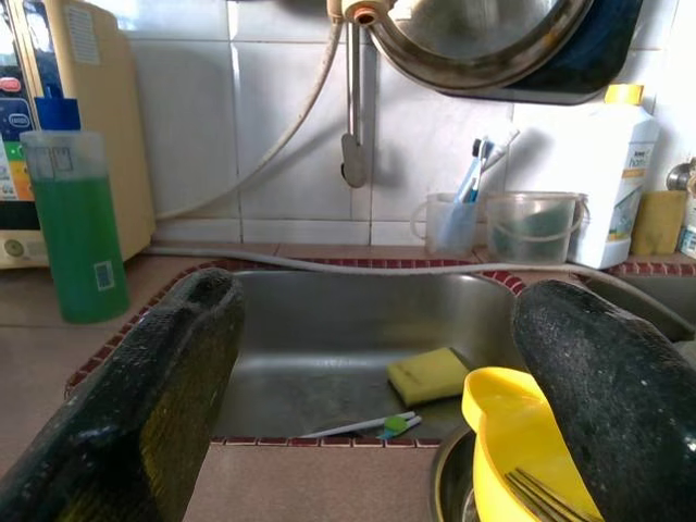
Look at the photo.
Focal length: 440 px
The cup near (450,222) — depth?
Answer:
About 58.5 cm
distance from camera to the sponge?
Answer:
About 56.4 cm
How long would a straight line from the sponge near (431,375) to the cup near (450,222) be?
Answer:
About 20.3 cm
